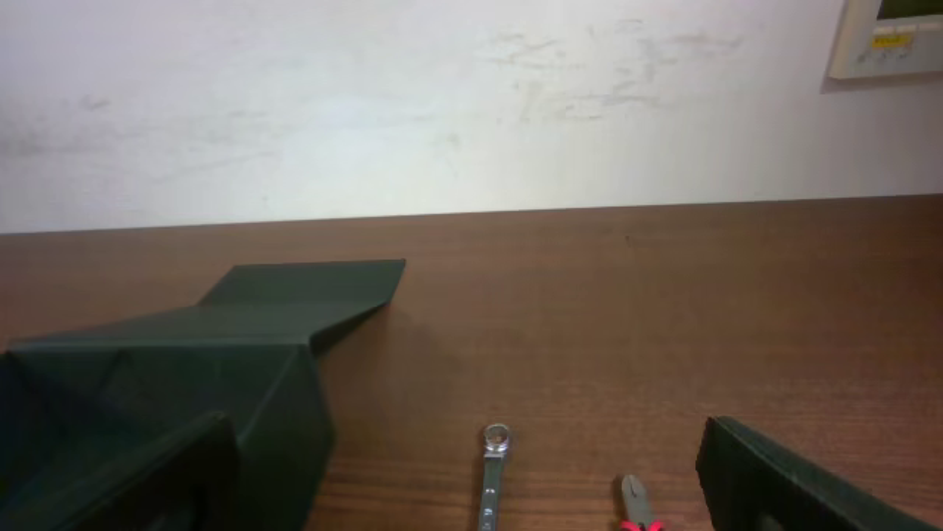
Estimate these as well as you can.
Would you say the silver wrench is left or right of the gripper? right
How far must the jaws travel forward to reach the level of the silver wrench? 18.1cm
